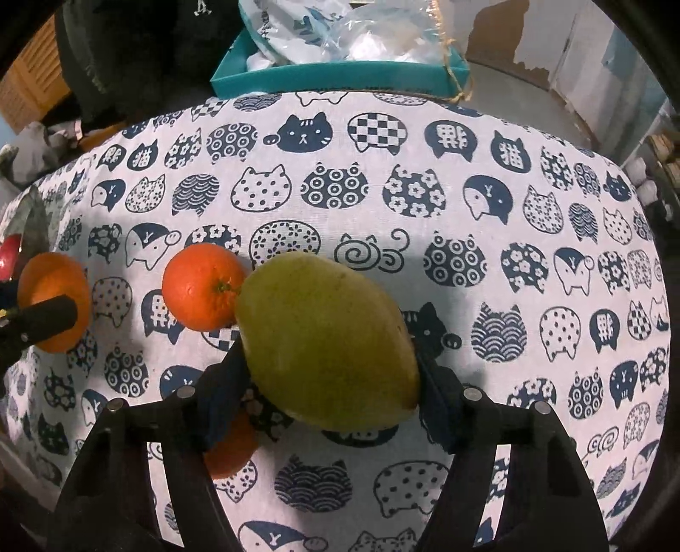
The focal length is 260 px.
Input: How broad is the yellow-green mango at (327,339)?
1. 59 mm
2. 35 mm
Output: 1.
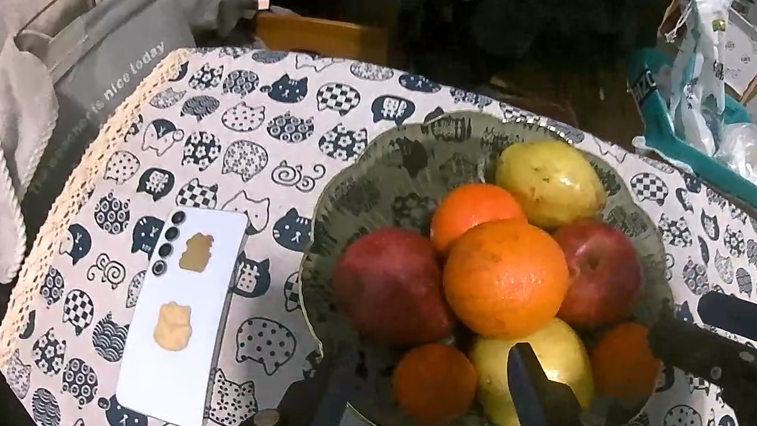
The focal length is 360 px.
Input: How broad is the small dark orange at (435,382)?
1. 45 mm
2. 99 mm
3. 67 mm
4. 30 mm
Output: 1.
